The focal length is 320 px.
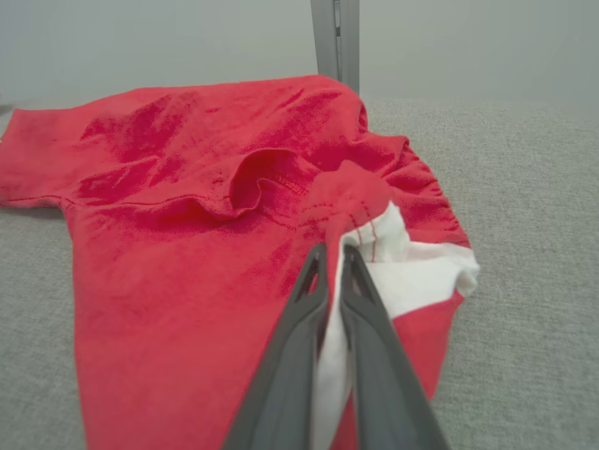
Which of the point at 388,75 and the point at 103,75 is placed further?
the point at 103,75

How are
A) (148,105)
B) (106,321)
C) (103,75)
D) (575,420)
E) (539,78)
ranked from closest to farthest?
(575,420) → (106,321) → (148,105) → (539,78) → (103,75)

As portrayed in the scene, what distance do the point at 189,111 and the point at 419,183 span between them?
0.14 meters

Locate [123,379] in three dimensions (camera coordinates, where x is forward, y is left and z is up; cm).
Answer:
(12.1, 6.5, -5.7)

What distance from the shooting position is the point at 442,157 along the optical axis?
0.679ft

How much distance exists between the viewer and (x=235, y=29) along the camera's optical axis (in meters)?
0.57

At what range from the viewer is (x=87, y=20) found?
62.6 cm

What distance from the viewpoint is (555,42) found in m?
0.45

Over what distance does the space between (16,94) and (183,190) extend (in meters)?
0.95

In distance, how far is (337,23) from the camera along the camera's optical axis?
1.724 feet

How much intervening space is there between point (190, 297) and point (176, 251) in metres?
0.03

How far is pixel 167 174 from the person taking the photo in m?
0.20

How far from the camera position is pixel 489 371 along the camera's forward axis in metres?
0.11

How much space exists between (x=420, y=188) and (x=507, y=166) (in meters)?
0.10

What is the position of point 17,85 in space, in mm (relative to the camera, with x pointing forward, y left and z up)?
(783, 670, 331)

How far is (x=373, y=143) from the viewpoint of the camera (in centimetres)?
13.6

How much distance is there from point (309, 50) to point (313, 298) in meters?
0.58

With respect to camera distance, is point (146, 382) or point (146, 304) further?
point (146, 304)

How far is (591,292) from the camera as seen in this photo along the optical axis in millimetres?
127

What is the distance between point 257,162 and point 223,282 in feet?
0.18

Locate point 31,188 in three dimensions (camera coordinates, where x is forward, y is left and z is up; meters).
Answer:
(0.203, 0.163, 0.022)

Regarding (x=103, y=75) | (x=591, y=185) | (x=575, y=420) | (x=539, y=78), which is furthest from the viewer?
(x=103, y=75)

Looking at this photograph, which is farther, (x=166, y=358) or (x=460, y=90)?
(x=460, y=90)
